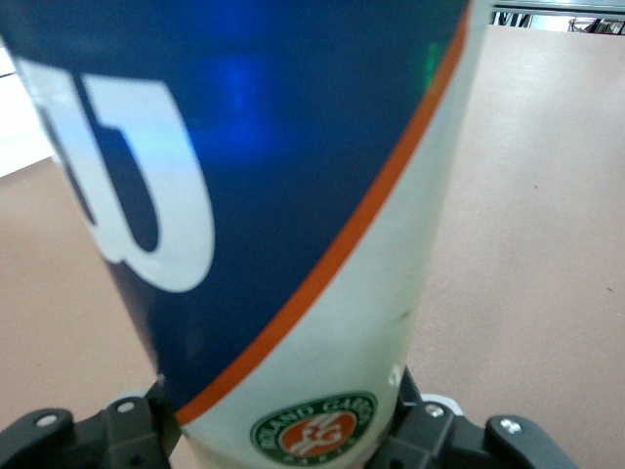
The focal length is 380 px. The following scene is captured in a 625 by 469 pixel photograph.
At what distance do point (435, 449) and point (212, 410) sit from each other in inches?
2.07

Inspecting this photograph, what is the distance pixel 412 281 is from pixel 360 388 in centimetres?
2.5

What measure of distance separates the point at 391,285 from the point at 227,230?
1.17 inches

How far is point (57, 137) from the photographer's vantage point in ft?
0.17

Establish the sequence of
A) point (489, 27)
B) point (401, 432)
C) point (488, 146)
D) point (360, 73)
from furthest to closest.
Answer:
point (489, 27)
point (488, 146)
point (401, 432)
point (360, 73)

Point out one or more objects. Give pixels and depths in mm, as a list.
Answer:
- can (293, 195): 50 mm

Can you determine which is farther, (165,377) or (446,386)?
(446,386)

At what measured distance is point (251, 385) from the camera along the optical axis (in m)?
0.07

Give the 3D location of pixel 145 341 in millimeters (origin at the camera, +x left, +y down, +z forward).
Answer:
(35, 21, 78)

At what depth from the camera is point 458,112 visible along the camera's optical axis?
0.06 metres

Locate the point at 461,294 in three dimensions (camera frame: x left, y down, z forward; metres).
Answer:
(-0.106, 0.040, 0.273)

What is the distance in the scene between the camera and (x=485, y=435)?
106 mm

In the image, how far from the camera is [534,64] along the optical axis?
70.3 centimetres

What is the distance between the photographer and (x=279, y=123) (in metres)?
0.05

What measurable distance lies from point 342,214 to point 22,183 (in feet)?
1.58

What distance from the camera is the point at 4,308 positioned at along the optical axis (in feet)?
0.89

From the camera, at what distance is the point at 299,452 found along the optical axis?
3.44 inches

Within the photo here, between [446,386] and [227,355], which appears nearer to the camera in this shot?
[227,355]
